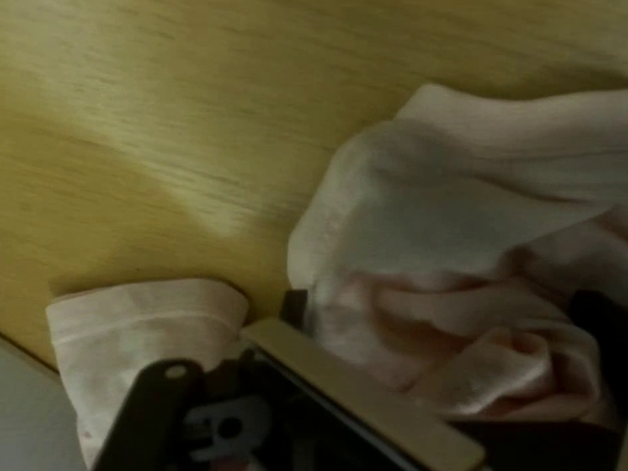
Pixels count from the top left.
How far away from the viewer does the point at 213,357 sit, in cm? 19.4cm or so.
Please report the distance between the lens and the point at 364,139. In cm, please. 13.9cm, roughly.
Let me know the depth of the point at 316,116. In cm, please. It's 15.0cm away.
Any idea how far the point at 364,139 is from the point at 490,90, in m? The distance is about 0.037m.
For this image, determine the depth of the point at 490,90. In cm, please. The point at 490,90 sits about 13.3cm away.
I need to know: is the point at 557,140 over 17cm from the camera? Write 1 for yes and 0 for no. 0
